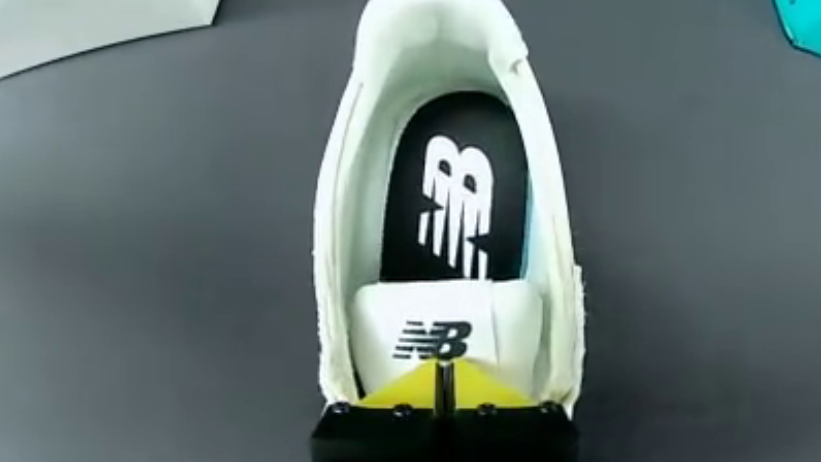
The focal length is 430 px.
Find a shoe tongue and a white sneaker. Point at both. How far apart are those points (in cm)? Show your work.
Shoe tongue: pixel (483, 322), depth ≈ 11.3 cm
White sneaker: pixel (442, 205), depth ≈ 17.1 cm
Gap in the image plane ≈ 3.3 cm
Depth gap = 17.1 - 11.3 = 5.8 cm
Distance = sqrt(gap in the image plane^2 + depth gap^2) = sqrt(3.3^2 + 5.8^2) = 6.7 cm
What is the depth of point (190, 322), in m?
0.21
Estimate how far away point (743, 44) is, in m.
0.23
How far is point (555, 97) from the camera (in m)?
0.22
